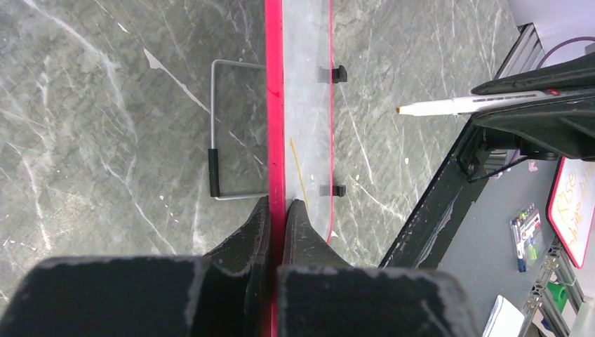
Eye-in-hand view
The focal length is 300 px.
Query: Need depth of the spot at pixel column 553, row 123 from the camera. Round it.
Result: 0.17 meters.
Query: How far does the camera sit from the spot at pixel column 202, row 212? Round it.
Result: Somewhere near 0.34 meters.
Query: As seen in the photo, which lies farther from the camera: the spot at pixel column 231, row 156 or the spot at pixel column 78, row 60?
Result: It would be the spot at pixel column 231, row 156.
